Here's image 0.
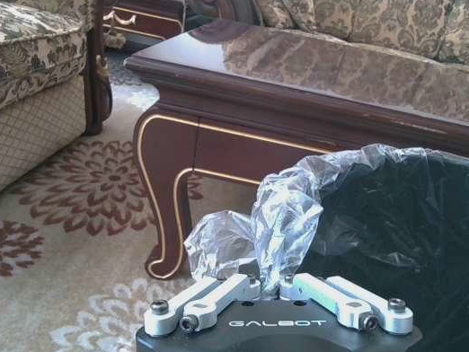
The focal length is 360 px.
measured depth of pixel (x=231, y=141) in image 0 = 0.617m.
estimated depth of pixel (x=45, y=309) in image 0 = 0.716m.
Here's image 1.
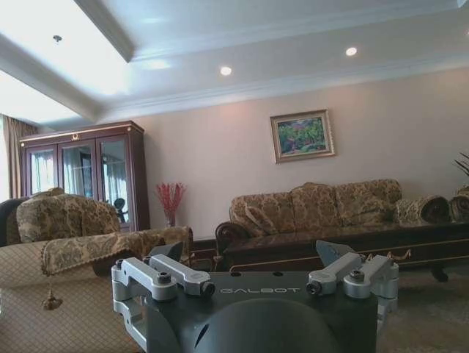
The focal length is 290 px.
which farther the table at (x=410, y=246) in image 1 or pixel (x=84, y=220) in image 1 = Pixel (x=84, y=220) in image 1.
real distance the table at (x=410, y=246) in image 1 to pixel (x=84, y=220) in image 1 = 1.951m.
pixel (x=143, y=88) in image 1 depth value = 3.587m.
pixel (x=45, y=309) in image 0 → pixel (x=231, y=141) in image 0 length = 0.511m.
